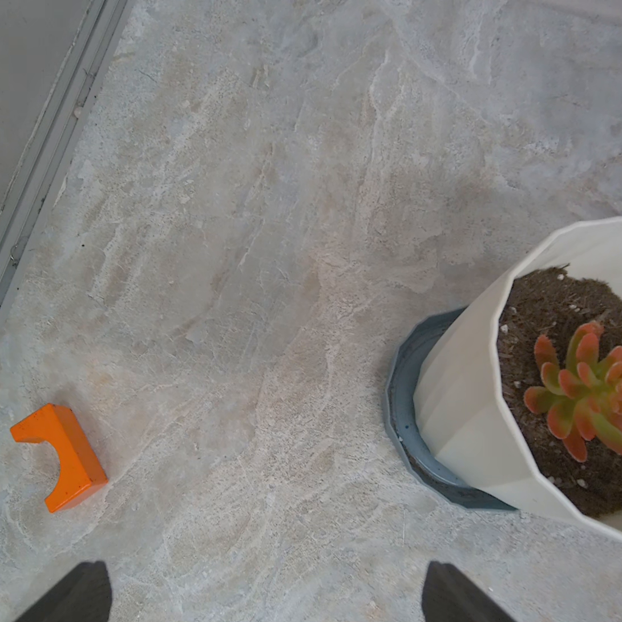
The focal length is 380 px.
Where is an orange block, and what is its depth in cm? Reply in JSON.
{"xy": [52, 426], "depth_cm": 25.2}
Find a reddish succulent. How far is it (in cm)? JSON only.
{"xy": [596, 398], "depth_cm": 18.7}
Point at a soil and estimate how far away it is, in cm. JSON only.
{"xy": [554, 303], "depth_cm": 21.5}
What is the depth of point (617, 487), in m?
0.197
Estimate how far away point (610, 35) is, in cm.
36.7
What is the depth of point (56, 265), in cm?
30.6
